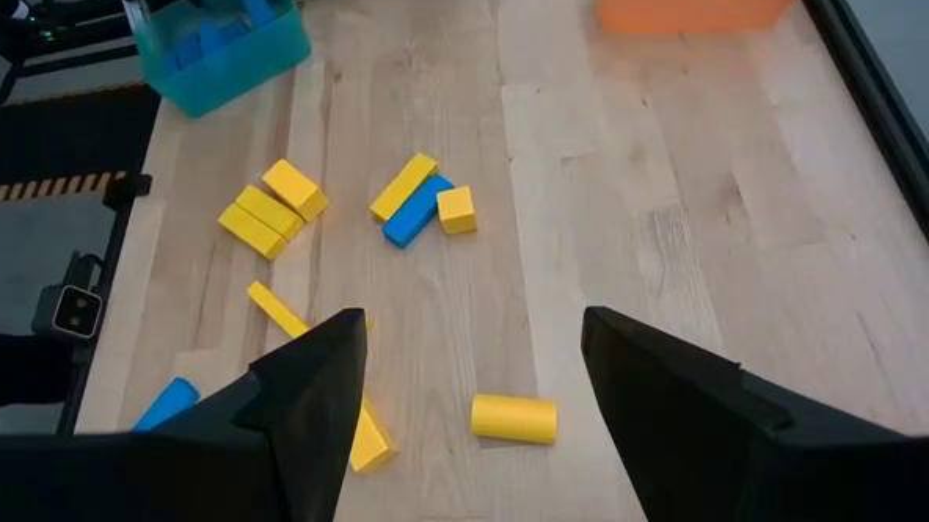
Which way would a fan aimed from the short yellow block at (244, 224) at the blue block at (418, 209) push the air, right or left as seen by the camera? right
If someone at the camera is told to take the leftmost of the two, which do they pick, the short yellow block at (244, 224) or the blue block at (418, 209)? the short yellow block
